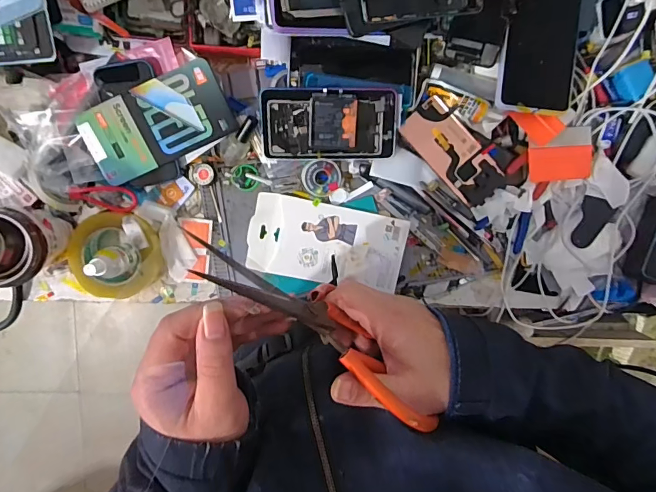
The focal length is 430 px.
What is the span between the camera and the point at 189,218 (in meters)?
0.622

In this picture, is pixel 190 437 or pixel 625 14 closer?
pixel 190 437

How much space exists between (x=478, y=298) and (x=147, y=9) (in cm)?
63.5

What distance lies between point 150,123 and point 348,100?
266mm

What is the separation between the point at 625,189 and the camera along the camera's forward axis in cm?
62.6

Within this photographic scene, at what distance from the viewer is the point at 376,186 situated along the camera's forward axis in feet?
2.079

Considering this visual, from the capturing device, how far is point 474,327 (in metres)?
0.337

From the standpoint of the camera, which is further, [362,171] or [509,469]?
[362,171]

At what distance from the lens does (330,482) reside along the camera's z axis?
11.59 inches

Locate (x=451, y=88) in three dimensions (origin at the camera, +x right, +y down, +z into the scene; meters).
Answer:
(0.174, -0.223, 0.603)

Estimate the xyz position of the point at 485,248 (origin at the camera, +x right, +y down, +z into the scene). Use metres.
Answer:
(0.247, 0.003, 0.669)

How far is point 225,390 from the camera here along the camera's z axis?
259 millimetres

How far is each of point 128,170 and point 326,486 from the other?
475 millimetres

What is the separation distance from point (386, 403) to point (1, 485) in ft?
5.767

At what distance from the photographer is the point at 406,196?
25.31 inches

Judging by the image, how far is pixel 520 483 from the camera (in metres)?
0.271

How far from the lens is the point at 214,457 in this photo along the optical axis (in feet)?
0.859

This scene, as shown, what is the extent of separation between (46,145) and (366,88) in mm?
440

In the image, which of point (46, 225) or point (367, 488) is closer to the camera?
point (367, 488)

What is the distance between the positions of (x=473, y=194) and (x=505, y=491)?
426 millimetres

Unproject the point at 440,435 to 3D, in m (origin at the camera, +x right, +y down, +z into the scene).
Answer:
(0.078, 0.132, 0.296)

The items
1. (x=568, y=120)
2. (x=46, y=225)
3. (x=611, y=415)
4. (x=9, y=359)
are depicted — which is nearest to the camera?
(x=611, y=415)

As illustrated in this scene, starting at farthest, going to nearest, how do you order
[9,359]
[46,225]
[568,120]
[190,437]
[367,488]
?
[9,359] > [568,120] > [46,225] > [367,488] > [190,437]
